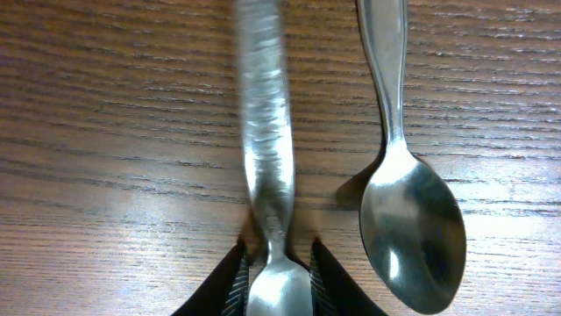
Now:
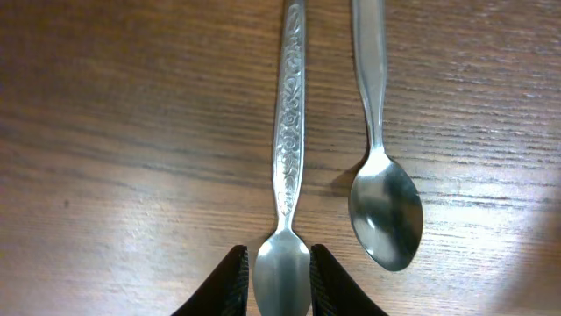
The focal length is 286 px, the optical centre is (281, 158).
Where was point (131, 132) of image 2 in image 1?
[62, 138]
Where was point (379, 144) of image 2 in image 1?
[399, 137]
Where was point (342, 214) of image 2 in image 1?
[352, 233]
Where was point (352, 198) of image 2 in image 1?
[365, 215]
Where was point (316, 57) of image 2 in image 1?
[301, 14]
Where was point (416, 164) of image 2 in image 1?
[452, 162]
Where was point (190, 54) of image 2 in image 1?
[122, 23]
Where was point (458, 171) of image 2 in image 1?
[511, 169]
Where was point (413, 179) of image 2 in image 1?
[448, 183]
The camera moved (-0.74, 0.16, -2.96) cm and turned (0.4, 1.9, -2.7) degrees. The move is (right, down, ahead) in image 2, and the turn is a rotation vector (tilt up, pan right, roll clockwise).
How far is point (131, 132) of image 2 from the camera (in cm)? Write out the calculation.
In image 1: (62, 138)
Lens distortion: small
With the camera's turn undone = (62, 138) rotated by (-0.4, -1.9, 2.7) degrees = (48, 129)
Disparity in x = 48 − 131 = -83 px
Pixels from centre = 48 − 281 = -233 px
Depth = (focal length × move right − pixels from centre × move ahead) / disparity = (286 × (-0.74) − (-233) × (-2.96)) / (-83) = (-211.64 − 689.68) / (-83) = -901.32 / (-83) = 10.9 cm
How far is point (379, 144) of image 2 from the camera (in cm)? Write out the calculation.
In image 1: (399, 137)
Lens distortion: small
With the camera's turn undone = (399, 137) rotated by (-0.4, -1.9, 2.7) degrees = (389, 145)
Disparity in x = 389 − 379 = 10 px
Pixels from centre = 389 − 281 = 108 px
Depth = (focal length × move right − pixels from centre × move ahead) / disparity = (286 × (-0.74) − 108 × (-2.96)) / 10 = (-211.64 − (-319.68)) / 10 = 108.04 / 10 = 10.8 cm
